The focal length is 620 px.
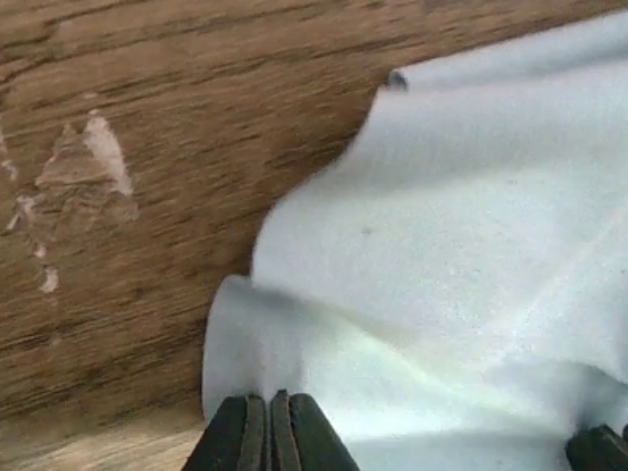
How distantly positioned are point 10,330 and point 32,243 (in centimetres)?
1.3

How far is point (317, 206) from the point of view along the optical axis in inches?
3.39

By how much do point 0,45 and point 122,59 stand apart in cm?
1.2

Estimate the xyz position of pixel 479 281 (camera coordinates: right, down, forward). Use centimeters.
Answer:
(2.8, 0.8, 10.8)

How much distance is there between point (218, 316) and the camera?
88 millimetres

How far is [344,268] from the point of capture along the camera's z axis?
0.307 ft

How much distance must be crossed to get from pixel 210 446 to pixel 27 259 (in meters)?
0.031

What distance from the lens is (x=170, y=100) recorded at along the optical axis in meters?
0.069

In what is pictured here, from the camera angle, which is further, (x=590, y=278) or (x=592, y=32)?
(x=590, y=278)

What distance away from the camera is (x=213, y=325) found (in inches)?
3.49

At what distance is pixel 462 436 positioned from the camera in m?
0.134

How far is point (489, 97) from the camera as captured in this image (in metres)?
0.089

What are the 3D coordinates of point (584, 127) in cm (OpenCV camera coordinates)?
(4.2, -1.7, 10.0)

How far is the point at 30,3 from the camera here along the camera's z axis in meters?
0.058

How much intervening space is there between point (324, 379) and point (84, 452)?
1.50 inches

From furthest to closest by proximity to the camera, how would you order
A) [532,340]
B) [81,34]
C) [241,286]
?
1. [532,340]
2. [241,286]
3. [81,34]

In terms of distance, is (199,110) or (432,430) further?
(432,430)

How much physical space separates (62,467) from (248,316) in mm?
36

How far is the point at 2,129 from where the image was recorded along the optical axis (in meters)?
0.062

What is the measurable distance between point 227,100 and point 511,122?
0.044 meters

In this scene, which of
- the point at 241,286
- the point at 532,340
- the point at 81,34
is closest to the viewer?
the point at 81,34

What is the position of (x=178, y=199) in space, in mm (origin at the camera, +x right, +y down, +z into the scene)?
(-17, -5, 76)

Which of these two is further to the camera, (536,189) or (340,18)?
(536,189)
